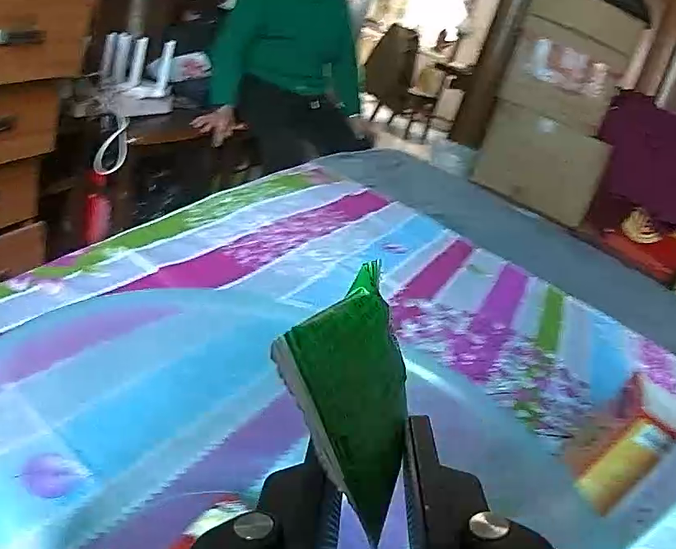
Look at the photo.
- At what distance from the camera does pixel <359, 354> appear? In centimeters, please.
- Around 9.4 centimeters.
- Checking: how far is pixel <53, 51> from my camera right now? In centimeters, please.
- The camera is 79.1 centimeters from pixel <53, 51>.
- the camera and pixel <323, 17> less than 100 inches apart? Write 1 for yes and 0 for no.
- 1
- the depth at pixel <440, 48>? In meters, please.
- It's roughly 4.184 meters from the lens.
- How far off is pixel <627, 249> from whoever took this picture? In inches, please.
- That's 62.4 inches.
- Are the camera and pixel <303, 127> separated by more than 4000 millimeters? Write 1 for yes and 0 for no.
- 0
